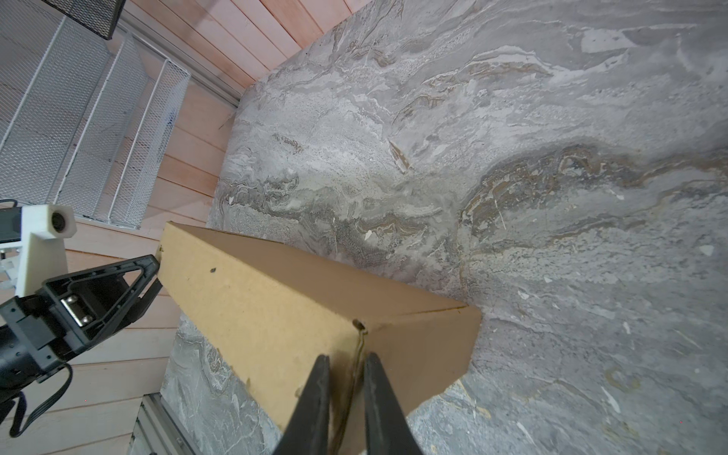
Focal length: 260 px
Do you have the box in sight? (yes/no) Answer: yes
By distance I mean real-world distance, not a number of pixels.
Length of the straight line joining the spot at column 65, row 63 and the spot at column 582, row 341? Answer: Roughly 80.3 centimetres.
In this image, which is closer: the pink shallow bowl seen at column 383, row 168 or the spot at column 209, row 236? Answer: This image doesn't seem to have a pink shallow bowl in it.
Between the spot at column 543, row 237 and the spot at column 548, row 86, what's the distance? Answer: Somewhere around 12.6 centimetres.
